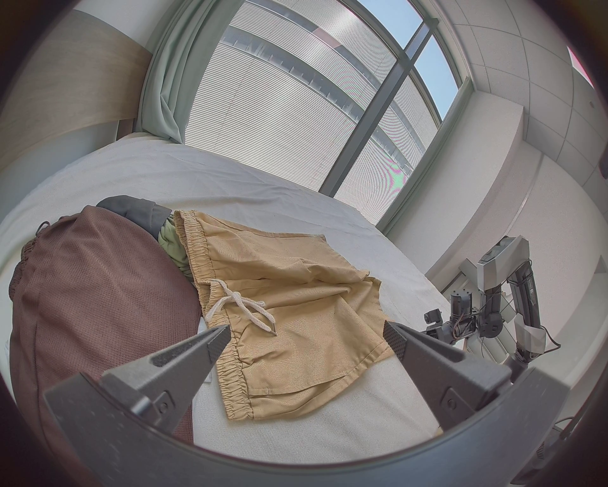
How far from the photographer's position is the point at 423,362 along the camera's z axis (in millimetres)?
50

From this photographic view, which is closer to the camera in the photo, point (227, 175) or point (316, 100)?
point (227, 175)

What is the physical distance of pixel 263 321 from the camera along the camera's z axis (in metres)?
0.222

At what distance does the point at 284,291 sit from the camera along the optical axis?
0.282m

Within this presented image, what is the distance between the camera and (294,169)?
4.332ft

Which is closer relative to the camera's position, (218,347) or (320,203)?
(218,347)

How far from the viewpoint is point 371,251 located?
0.795 metres

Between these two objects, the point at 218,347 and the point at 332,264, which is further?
the point at 332,264

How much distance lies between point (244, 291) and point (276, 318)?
6.7 cm

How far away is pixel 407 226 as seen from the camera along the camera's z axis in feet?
6.149

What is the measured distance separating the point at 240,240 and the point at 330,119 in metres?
1.399

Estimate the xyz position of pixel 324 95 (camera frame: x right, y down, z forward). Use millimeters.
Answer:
(162, -1158, 996)

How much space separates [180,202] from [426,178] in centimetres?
238.4

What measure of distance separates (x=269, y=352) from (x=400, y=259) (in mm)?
1031

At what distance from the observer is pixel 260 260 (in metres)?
0.250

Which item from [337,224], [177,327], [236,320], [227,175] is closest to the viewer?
[177,327]

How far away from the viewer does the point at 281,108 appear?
3.126 ft

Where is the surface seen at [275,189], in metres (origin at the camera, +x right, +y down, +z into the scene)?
(-0.149, -0.290, 0.836)

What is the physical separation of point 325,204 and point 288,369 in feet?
3.427

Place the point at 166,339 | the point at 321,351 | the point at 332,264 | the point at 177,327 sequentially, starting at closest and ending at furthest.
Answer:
the point at 166,339 → the point at 177,327 → the point at 321,351 → the point at 332,264

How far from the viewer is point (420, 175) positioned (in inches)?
65.34

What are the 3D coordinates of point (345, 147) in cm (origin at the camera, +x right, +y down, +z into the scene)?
(38.8, -89.5, 136.6)

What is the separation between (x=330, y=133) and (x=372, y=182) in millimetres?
702
